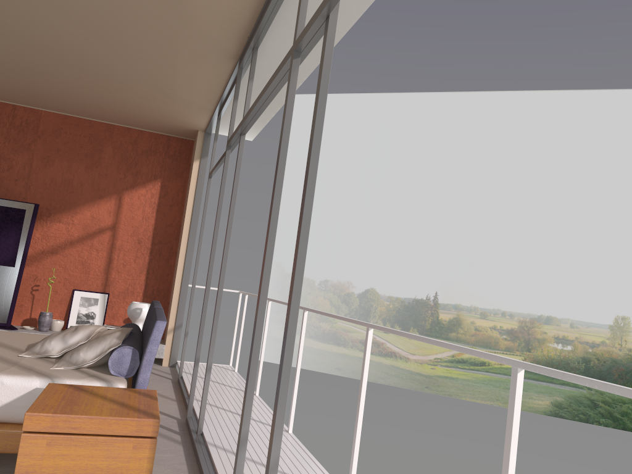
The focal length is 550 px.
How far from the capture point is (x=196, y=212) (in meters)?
7.30

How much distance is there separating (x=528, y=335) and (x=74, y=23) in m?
20.2

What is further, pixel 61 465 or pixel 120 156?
pixel 120 156

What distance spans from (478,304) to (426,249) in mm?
3075

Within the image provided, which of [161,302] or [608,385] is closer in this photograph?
[608,385]

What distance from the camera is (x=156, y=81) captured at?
18.7ft

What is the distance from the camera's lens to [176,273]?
284 inches

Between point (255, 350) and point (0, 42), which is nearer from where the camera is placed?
point (255, 350)

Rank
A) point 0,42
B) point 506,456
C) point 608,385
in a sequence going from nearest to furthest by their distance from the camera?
point 608,385
point 506,456
point 0,42

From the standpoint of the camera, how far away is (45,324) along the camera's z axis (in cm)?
686

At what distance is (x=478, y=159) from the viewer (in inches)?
895

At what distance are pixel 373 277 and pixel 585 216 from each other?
8691 mm

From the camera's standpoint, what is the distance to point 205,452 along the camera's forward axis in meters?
3.71

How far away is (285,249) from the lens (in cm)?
2544

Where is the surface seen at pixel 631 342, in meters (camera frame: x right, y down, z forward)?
(11.43, 3.83, 19.81)

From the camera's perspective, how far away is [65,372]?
10.5 ft

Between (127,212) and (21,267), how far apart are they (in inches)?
58.9

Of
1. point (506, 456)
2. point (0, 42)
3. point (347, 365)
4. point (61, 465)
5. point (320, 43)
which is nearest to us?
point (506, 456)

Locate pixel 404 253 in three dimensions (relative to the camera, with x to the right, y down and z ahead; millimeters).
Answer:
(3777, 698, 23342)

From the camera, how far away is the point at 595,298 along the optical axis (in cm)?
2044

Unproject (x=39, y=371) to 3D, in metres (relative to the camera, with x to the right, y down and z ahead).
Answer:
(-1.59, 0.77, 3.14)

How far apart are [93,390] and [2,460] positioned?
0.94 meters

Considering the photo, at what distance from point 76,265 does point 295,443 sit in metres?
4.63
